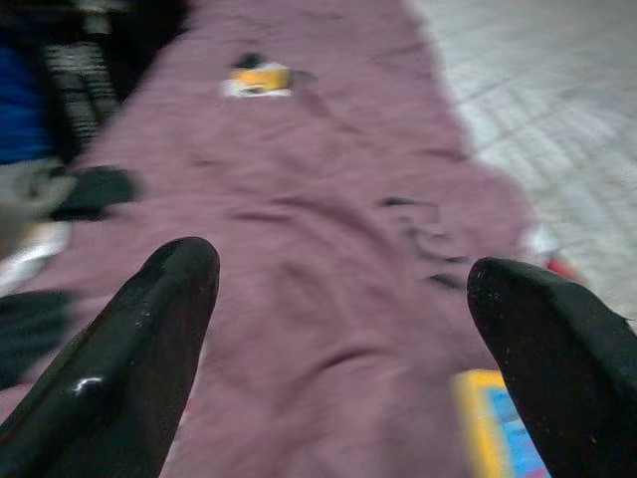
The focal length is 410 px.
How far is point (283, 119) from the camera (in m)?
0.45
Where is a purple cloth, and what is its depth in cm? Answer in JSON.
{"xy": [336, 348], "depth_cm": 18.8}
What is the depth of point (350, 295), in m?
0.21
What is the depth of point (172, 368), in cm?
7.2
